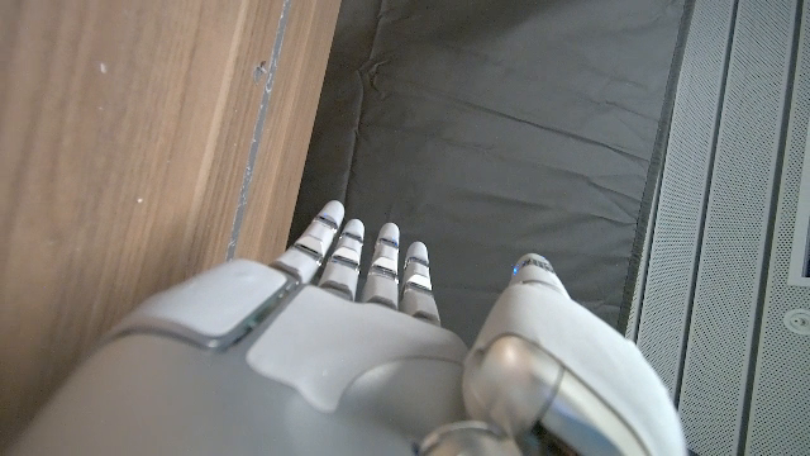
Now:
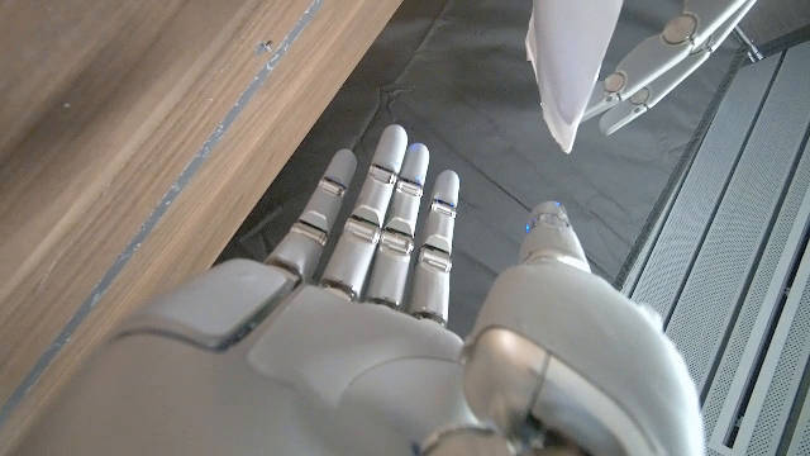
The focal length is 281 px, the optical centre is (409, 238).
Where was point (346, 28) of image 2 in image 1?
[313, 20]
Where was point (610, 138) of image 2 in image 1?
[608, 14]
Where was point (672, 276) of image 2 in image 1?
[704, 133]
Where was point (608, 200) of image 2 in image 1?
[621, 82]
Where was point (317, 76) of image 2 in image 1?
[303, 83]
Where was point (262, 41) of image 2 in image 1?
[257, 64]
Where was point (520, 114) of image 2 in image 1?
[506, 32]
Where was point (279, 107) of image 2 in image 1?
[284, 128]
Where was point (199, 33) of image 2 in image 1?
[210, 79]
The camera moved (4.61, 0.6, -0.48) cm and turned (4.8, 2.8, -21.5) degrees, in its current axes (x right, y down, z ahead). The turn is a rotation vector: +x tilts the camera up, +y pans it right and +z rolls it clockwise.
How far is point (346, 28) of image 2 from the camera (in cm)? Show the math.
In image 1: (313, 20)
Lens distortion: small, but non-square pixels can throw off triangulation
Depth by eye: about 40.8 cm
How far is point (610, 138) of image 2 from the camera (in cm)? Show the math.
In image 1: (608, 14)
Lens distortion: small, but non-square pixels can throw off triangulation
Depth by eye: about 74.4 cm
